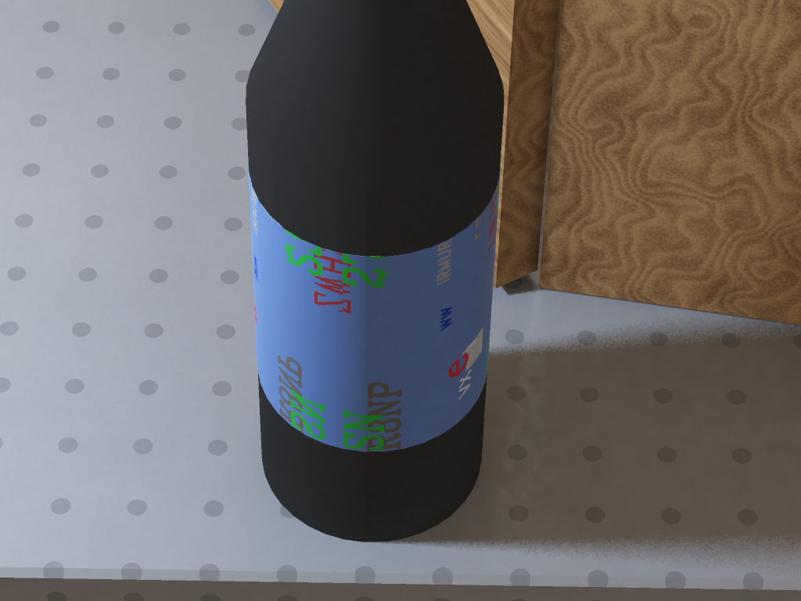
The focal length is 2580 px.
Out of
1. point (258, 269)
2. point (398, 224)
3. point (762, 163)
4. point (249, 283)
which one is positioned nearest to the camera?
point (398, 224)

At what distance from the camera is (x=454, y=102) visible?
0.577 meters

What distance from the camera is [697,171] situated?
695 millimetres

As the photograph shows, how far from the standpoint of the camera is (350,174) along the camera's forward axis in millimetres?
578

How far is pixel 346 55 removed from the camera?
564mm

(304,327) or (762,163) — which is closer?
(304,327)

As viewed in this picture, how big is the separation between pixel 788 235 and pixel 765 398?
4.6 centimetres

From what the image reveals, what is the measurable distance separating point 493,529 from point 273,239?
0.400 feet

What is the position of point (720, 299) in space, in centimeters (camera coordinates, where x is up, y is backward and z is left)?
(0.0, -73.2, -9.1)

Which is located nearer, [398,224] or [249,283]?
[398,224]

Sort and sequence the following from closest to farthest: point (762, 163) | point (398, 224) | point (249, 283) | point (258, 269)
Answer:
point (398, 224) → point (258, 269) → point (762, 163) → point (249, 283)

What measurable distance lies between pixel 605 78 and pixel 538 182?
4.8 cm

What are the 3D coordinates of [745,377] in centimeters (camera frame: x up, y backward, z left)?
(-2.2, -72.3, -9.6)

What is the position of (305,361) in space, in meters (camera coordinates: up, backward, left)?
(-0.015, -0.634, 0.023)

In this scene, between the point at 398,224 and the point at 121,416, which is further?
the point at 121,416

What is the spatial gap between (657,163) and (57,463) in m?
0.181

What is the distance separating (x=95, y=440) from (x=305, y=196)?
146mm

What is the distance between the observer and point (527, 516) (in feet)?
2.267

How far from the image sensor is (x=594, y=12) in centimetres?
65.7

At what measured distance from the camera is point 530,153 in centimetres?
70.1

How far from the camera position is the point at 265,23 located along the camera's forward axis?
0.812 m

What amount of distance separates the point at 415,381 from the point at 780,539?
118 millimetres

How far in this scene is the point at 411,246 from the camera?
0.596 m
